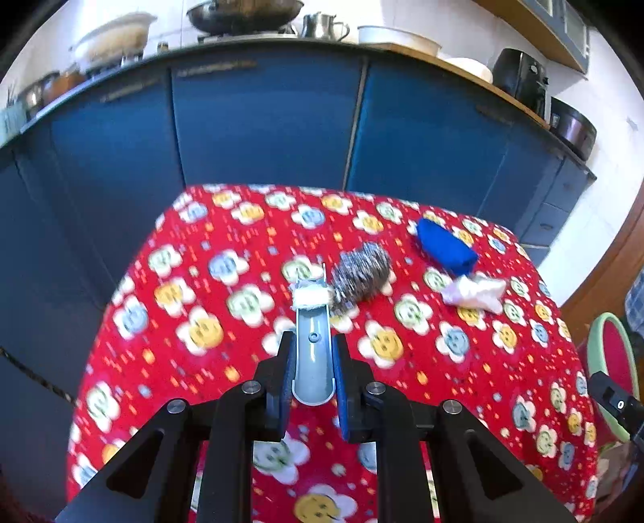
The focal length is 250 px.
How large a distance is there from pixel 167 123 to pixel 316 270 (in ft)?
1.473

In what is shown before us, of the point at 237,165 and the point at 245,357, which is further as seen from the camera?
the point at 237,165

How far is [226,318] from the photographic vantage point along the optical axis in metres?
0.194

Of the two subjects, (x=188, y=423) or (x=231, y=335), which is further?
(x=231, y=335)

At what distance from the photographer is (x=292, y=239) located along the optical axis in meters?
0.266

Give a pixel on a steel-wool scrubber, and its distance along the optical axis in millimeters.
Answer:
[360,276], 198 millimeters

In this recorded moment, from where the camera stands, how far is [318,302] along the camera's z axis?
133 mm

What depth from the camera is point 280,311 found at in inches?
8.07

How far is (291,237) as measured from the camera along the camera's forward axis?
26.8 centimetres

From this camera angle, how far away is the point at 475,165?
535mm

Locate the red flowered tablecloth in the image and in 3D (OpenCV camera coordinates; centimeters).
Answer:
(226, 362), at (-6.7, 6.6, 17.0)

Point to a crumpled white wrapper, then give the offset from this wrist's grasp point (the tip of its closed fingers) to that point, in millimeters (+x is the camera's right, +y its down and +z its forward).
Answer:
(475,294), offset (152, -17, 71)

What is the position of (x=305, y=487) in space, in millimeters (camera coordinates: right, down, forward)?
(-7, 137, 117)

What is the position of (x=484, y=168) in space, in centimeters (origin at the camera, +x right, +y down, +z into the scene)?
(48.0, -30.5, 54.2)

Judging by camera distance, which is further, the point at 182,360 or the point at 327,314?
the point at 182,360

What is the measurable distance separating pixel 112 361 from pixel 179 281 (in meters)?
0.102

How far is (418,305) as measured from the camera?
22.0cm

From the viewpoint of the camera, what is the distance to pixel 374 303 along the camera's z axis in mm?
218

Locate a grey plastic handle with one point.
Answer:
(313,362)

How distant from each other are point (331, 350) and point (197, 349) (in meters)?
0.115

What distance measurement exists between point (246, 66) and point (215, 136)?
0.160 m
